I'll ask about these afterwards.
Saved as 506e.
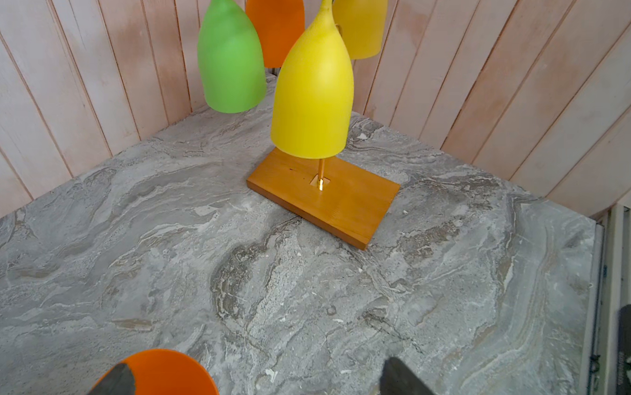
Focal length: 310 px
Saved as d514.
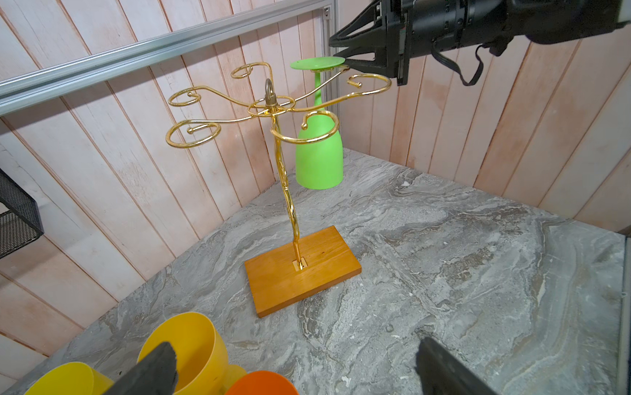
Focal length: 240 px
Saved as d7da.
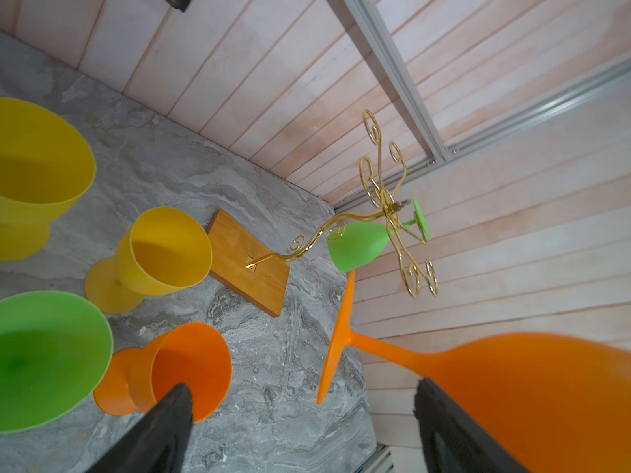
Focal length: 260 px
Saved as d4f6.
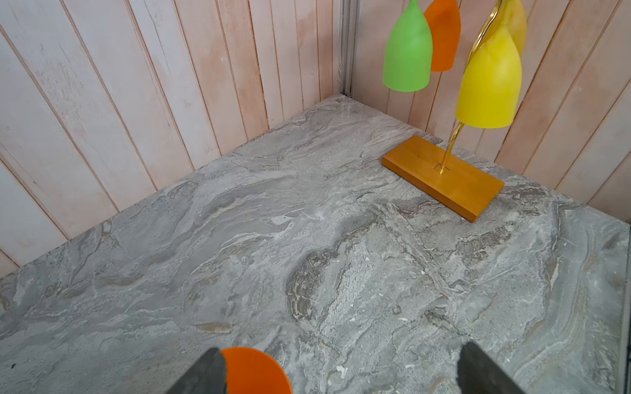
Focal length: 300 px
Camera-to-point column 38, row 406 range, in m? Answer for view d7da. 0.183
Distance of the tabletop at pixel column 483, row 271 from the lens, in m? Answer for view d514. 0.471
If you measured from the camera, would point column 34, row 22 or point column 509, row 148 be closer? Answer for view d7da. point column 34, row 22
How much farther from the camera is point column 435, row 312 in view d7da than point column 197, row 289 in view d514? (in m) 0.299
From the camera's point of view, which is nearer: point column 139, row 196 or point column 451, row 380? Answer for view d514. point column 451, row 380
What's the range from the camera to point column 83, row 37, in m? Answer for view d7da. 0.386
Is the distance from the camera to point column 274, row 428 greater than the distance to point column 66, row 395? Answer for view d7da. yep
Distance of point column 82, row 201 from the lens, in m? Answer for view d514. 0.410
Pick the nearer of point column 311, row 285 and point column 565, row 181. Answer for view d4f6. point column 311, row 285
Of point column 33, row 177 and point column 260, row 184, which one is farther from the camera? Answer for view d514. point column 260, row 184
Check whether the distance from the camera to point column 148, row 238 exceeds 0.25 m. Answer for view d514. yep
